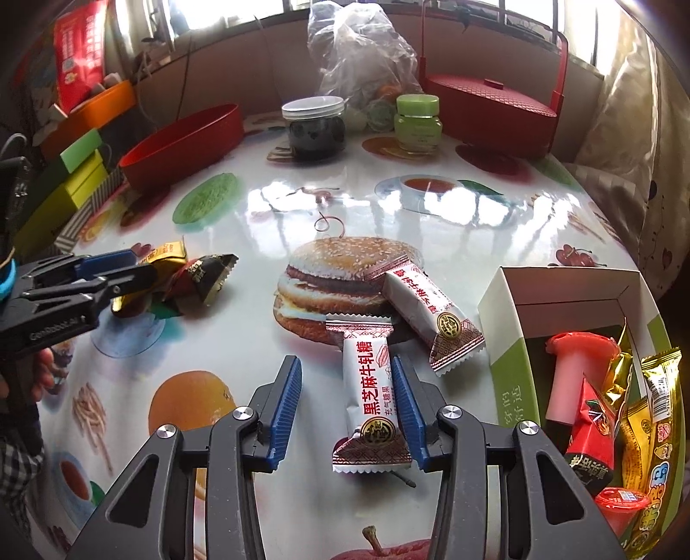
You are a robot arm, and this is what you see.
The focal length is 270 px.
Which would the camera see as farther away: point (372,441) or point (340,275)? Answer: point (340,275)
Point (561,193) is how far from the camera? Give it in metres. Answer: roughly 0.215 meters
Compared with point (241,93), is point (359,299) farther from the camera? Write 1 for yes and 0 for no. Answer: 0
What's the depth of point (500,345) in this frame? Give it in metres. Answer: roughly 0.111 meters
